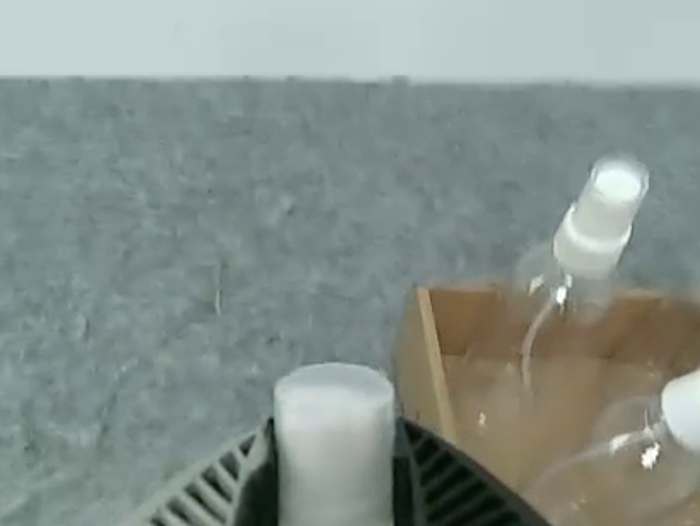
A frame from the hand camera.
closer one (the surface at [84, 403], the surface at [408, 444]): the surface at [408, 444]
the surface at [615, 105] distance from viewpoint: 56.9 cm
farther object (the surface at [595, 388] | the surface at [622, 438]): the surface at [595, 388]
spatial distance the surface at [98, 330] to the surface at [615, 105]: 40.2 cm
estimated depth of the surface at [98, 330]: 35.7 cm
